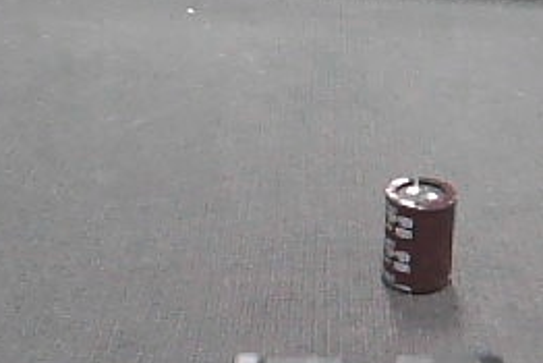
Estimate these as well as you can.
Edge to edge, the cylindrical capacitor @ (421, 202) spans 0.028 meters.
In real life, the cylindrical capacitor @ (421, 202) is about 0.049 meters long.
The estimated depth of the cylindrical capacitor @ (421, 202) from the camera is 0.421 meters.
